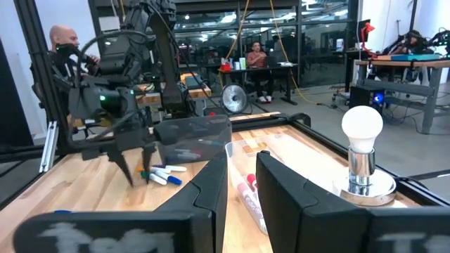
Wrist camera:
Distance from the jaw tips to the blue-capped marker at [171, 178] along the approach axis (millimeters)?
The blue-capped marker at [171, 178]: 322 mm.
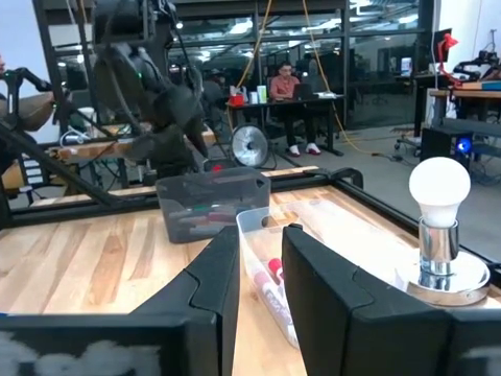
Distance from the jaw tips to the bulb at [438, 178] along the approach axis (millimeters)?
The bulb at [438, 178]: 242 mm.
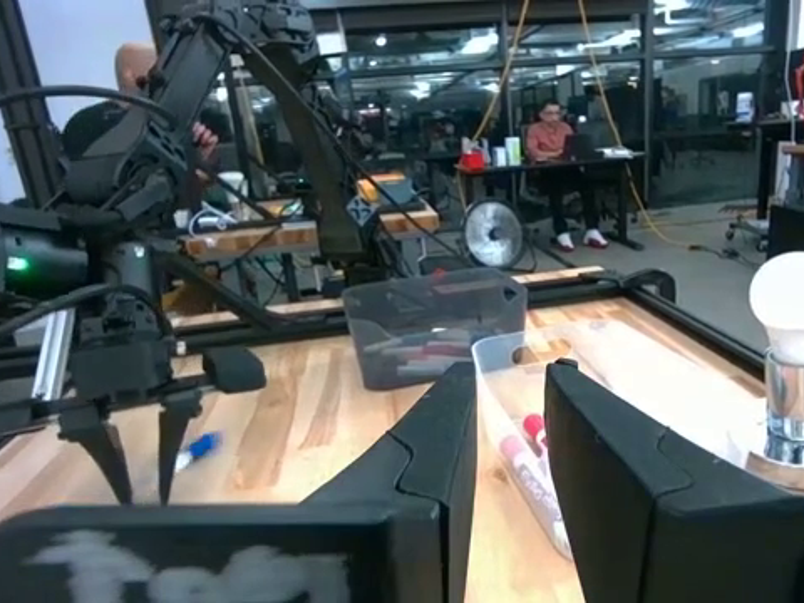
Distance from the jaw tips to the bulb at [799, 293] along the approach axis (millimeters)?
The bulb at [799, 293]: 238 mm.
